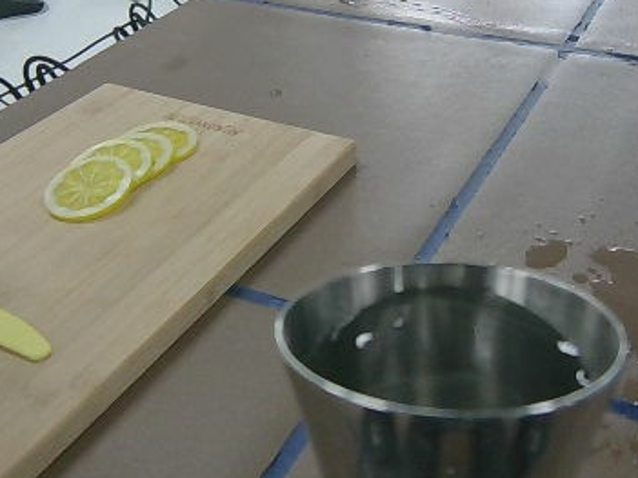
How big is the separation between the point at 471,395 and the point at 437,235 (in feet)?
1.21

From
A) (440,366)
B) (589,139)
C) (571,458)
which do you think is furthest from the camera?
(589,139)

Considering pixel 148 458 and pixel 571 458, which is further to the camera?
pixel 148 458

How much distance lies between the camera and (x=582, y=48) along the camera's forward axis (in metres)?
0.73

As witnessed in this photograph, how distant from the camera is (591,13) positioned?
789mm

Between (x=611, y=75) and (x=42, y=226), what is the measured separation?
1.500ft

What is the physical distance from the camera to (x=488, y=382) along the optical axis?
16.4cm

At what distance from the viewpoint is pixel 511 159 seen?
593 mm

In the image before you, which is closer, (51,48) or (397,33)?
(397,33)

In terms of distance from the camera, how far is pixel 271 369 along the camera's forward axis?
1.475ft

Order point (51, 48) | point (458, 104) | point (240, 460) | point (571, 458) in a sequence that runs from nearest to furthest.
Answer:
point (571, 458)
point (240, 460)
point (458, 104)
point (51, 48)

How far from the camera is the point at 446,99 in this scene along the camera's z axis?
67.3 centimetres

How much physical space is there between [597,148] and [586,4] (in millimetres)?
276

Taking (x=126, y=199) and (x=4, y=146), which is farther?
(x=4, y=146)

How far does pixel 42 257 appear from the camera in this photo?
1.688 ft

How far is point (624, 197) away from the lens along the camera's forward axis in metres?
0.55

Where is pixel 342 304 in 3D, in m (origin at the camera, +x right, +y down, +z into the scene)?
(0.004, 0.012, 0.157)

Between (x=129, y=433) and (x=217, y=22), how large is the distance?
51.3 cm

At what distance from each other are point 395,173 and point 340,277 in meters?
0.44

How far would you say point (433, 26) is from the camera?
793 millimetres

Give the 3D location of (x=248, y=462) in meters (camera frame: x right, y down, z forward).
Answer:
(-0.032, 0.103, 0.403)

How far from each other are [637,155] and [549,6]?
0.926 feet

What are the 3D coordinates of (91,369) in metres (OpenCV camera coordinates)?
(-0.112, 0.064, 0.436)
